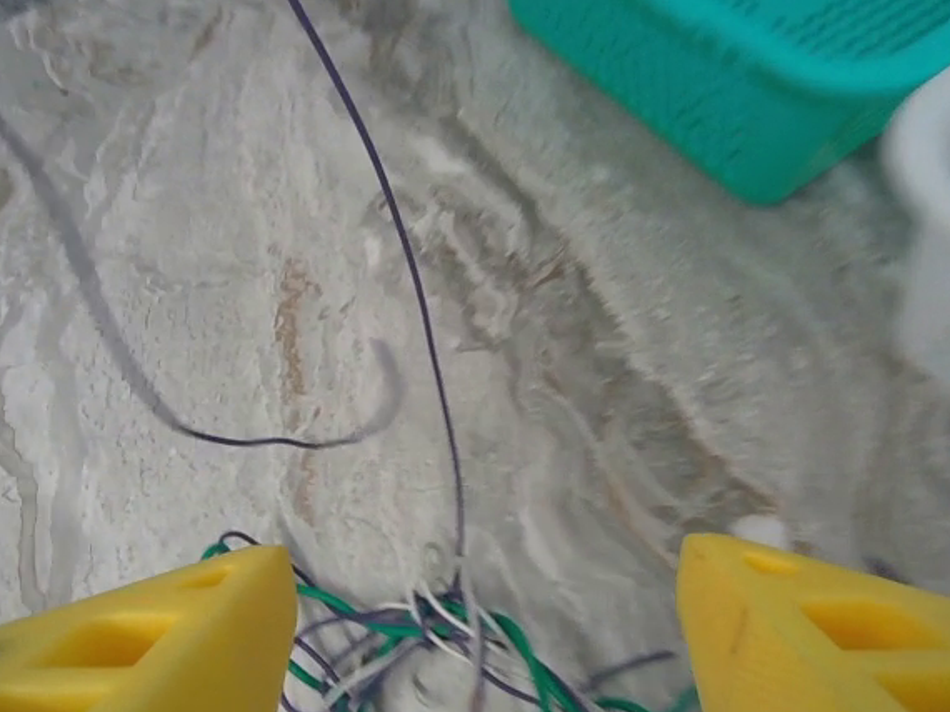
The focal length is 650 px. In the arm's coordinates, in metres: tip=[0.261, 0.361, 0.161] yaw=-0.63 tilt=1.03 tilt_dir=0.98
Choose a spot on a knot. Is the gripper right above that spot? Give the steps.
Knot: at (442, 637)
Where the gripper would land: (515, 672)
Offset right in the image ≈ -0.024 m
Offset up in the image ≈ 0.011 m
Image right, in the arm's axes = (cos(yaw), sin(yaw)) = (cos(-0.63), sin(-0.63)) = (0.808, -0.589)
Image up, in the arm's axes = (-sin(yaw), cos(yaw)) = (0.589, 0.808)
Move = offset right × image right + offset up × image up = -0.024 × (0.808, -0.589) + 0.011 × (0.589, 0.808) = (-0.013, 0.023) m
New position = tip + move = (0.261, 0.361) + (-0.013, 0.023) = (0.248, 0.384) m
Length of the move = √((-0.013)² + 0.023²) = 0.026 m
Lined up (within 0.02 m)? 0.026 ≥ 0.02, so no
